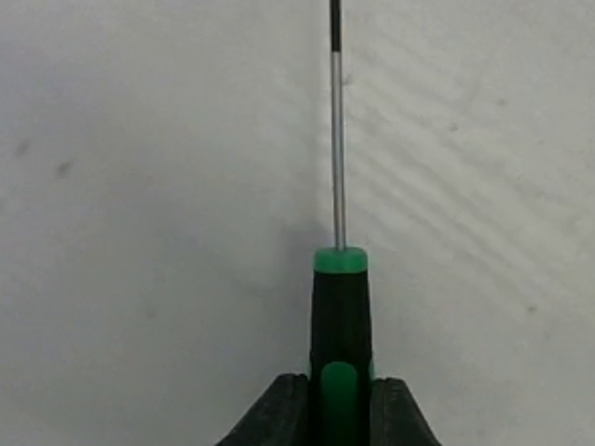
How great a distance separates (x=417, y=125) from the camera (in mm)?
168

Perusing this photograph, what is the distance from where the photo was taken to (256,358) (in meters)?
0.169

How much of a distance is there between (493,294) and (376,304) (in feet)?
0.089

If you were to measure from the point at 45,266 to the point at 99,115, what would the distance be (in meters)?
0.032

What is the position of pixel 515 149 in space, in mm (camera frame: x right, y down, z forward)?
(48, -16, 172)

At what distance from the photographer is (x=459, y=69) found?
0.552 ft

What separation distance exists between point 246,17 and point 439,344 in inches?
3.17

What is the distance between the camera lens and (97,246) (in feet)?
0.531

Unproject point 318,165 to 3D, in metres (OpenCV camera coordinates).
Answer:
(0.005, -0.012, 0.166)

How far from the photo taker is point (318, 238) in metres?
0.168

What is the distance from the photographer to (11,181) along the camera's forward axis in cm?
15.9

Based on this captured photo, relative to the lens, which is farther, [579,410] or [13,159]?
[579,410]

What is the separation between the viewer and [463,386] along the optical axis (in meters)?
0.176

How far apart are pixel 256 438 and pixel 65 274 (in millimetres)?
71

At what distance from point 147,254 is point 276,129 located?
0.120 feet

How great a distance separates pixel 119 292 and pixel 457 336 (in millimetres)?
74

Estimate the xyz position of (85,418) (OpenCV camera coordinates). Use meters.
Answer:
(-0.044, 0.041, 0.165)

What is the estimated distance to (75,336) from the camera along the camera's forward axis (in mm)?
163

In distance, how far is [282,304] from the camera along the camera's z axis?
0.168 m

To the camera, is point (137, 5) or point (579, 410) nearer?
point (137, 5)
